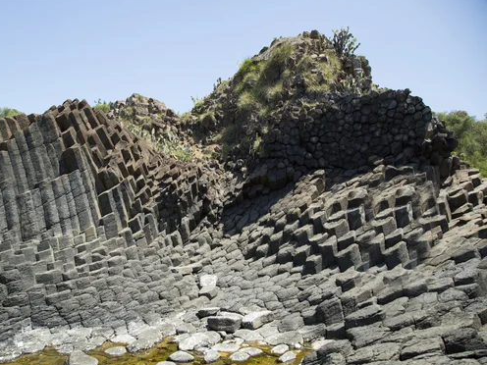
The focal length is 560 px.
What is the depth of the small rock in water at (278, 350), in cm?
1178.5
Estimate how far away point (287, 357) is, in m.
11.332
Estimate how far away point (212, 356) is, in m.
11.730
